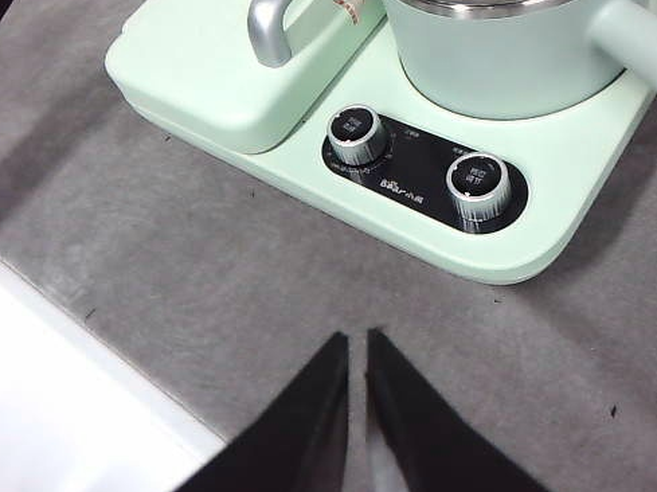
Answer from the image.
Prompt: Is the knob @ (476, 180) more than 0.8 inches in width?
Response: Yes.

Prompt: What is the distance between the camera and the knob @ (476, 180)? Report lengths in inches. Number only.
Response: 12.7

